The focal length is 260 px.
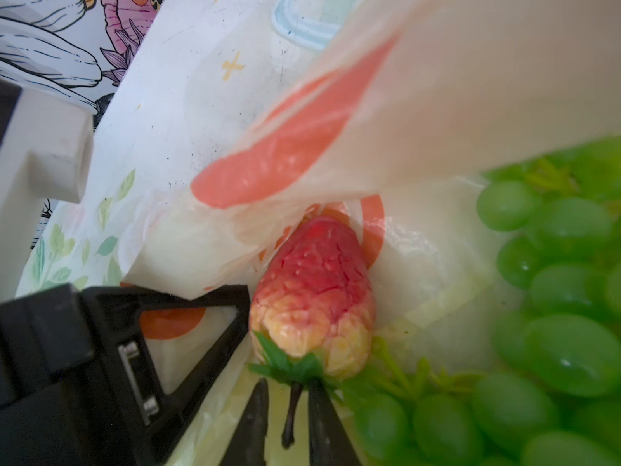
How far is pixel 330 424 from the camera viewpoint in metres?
0.07

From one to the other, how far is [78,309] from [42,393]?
0.02 meters

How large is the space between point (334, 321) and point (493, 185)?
0.242 feet

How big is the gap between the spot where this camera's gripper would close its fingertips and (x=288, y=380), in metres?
0.005

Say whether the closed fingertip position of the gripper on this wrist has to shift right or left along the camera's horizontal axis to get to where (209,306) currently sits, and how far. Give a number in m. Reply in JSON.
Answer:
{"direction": "left", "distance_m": 0.039}

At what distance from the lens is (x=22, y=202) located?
0.278ft

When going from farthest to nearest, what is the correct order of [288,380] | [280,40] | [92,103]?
1. [92,103]
2. [280,40]
3. [288,380]

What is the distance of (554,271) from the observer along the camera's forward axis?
81 millimetres

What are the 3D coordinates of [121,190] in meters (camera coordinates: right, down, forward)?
(-0.176, -0.036, 0.229)

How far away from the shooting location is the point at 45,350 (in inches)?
2.14

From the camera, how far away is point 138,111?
24.9 cm

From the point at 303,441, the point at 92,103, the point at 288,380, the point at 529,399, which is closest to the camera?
the point at 529,399

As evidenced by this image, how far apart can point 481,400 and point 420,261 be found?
57 millimetres

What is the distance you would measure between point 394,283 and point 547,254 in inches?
2.09

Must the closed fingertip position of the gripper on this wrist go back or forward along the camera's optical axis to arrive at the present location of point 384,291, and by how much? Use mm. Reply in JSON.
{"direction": "forward", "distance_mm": 35}

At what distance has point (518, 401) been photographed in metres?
0.07

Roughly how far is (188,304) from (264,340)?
0.128ft

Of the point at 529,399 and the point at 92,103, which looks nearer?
the point at 529,399

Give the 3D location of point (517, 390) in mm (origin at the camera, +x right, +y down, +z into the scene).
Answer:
(54, 39, 72)

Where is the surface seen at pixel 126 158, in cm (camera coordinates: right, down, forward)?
(-17.6, -6.6, 23.7)

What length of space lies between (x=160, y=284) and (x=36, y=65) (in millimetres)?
347

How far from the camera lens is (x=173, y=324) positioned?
0.11 meters

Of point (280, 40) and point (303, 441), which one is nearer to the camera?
point (303, 441)

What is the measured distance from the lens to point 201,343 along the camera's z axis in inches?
4.44

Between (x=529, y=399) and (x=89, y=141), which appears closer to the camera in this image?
(x=529, y=399)

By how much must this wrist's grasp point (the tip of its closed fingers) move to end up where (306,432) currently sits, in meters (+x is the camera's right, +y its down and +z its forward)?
(0.008, 0.027, 0.020)

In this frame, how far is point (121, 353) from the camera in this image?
79mm
